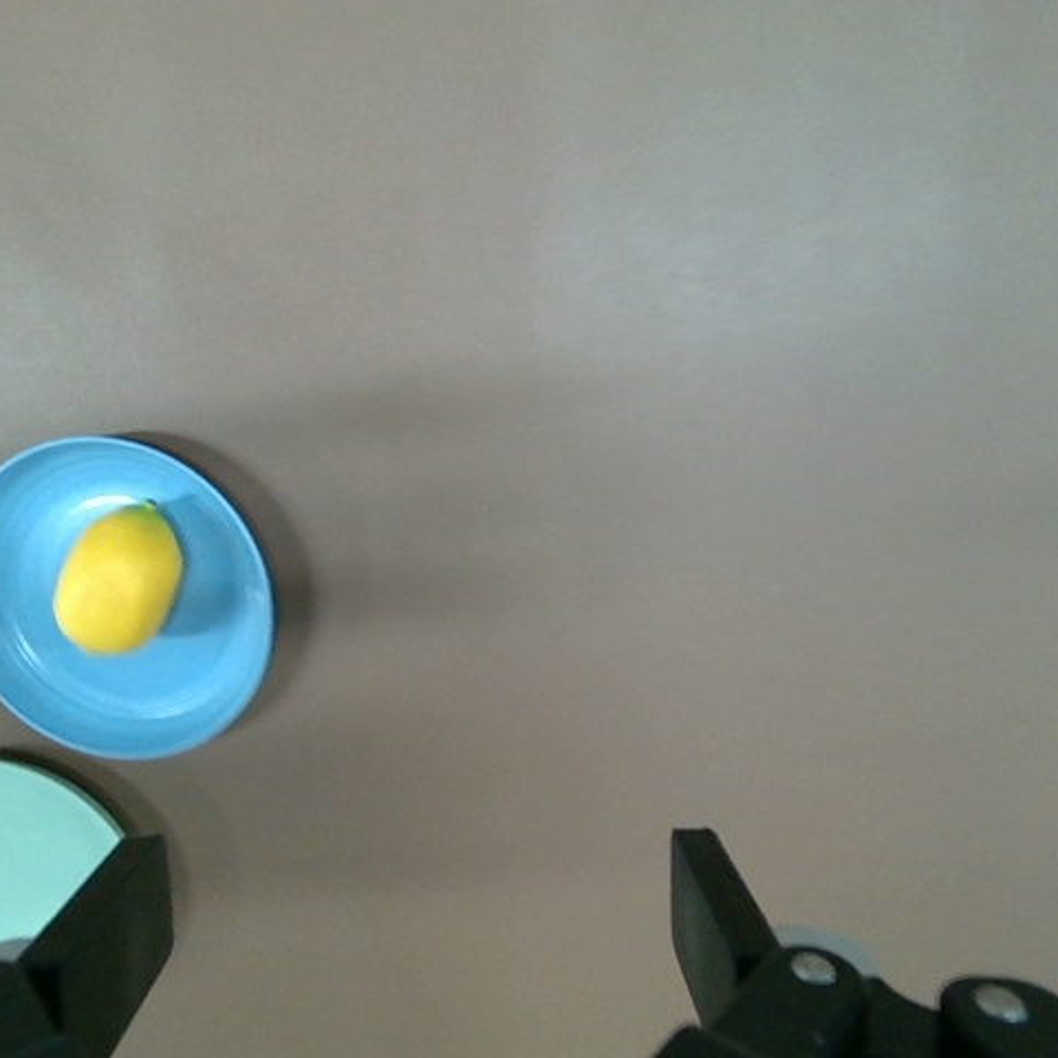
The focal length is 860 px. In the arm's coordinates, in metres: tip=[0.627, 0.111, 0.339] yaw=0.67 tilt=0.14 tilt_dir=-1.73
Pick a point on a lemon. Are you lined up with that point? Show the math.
Lemon: pixel (117, 583)
Going straight down, the gripper lands at: (517, 509)
Error right in the image ≈ -0.212 m
Error up in the image ≈ -0.027 m
Image right, in the arm's axes = (cos(yaw), sin(yaw)) = (cos(0.67), sin(0.67)) = (0.784, 0.621)
Image up, in the arm's axes = (-sin(yaw), cos(yaw)) = (-0.621, 0.784)
Move = error right × image right + error up × image up = -0.212 × (0.784, 0.621) + (-0.027) × (-0.621, 0.784) = (-0.149, -0.153) m
New position = tip + move = (0.627, 0.111) + (-0.149, -0.153) = (0.478, -0.042) m
Distance to move = √((-0.149)² + (-0.153)²) = 0.214 m
Lined up (within 0.02 m)? 0.214 ≥ 0.02, so no
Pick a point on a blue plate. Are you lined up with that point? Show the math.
Blue plate: pixel (157, 699)
Going straight down, the gripper lands at: (517, 509)
Error right in the image ≈ -0.227 m
Error up in the image ≈ -0.120 m
Image right, in the arm's axes = (cos(yaw), sin(yaw)) = (cos(0.67), sin(0.67)) = (0.784, 0.621)
Image up, in the arm's axes = (-sin(yaw), cos(yaw)) = (-0.621, 0.784)
Move = error right × image right + error up × image up = -0.227 × (0.784, 0.621) + (-0.120) × (-0.621, 0.784) = (-0.103, -0.235) m
New position = tip + move = (0.627, 0.111) + (-0.103, -0.235) = (0.524, -0.124) m
Distance to move = √((-0.103)² + (-0.235)²) = 0.257 m
Lined up (within 0.02 m)? 0.257 ≥ 0.02, so no
